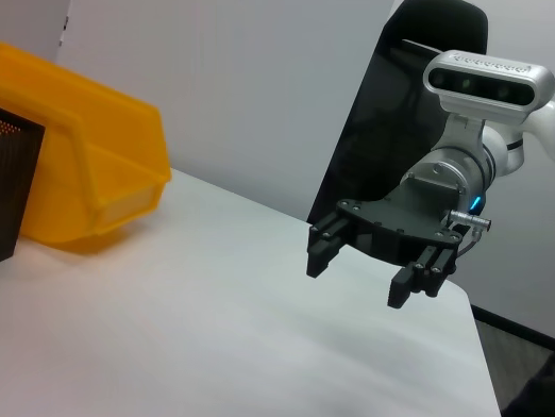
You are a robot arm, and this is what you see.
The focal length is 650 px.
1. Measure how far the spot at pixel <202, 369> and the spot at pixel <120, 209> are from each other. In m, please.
0.174 meters
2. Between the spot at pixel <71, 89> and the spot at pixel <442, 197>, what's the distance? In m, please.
0.381 meters
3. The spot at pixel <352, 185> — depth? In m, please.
2.384 meters
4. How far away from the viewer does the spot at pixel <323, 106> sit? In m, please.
0.880 meters
